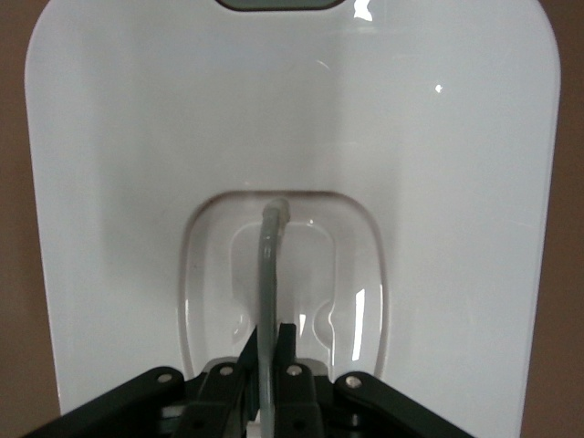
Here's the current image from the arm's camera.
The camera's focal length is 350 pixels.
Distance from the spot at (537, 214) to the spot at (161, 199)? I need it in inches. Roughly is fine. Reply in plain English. A straight line from the spot at (161, 199) to the spot at (537, 214) would be 9 inches long.
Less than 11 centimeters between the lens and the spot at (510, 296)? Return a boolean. false
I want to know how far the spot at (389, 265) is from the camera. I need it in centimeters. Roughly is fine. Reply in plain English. The distance between the lens and the spot at (389, 265) is 22 centimeters.
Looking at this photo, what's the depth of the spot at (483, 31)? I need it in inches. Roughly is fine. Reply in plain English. Seen from the camera, the spot at (483, 31) lies at a depth of 7 inches.
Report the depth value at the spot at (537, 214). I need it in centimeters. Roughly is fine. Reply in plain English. The spot at (537, 214) lies at roughly 20 centimeters from the camera.
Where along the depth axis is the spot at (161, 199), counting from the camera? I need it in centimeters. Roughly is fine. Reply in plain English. The spot at (161, 199) sits 22 centimeters from the camera.
